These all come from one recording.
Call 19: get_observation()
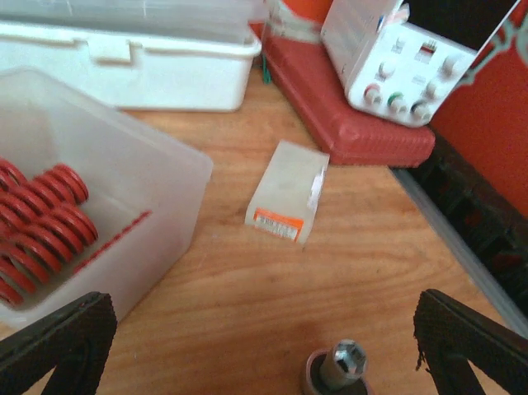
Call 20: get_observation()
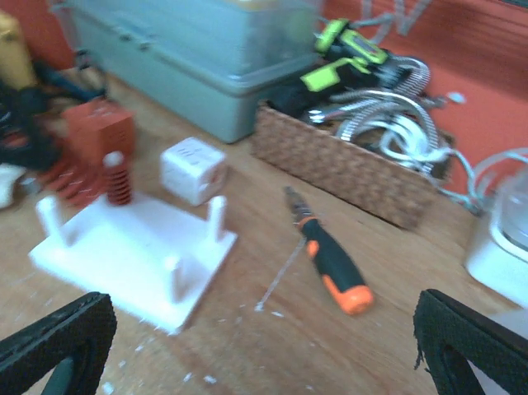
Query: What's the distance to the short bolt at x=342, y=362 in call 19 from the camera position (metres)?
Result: Around 0.149 m.
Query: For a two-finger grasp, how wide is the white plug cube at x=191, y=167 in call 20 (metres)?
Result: 0.087 m wide.
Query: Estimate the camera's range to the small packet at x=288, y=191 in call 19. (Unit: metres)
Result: I'd estimate 0.246 m.
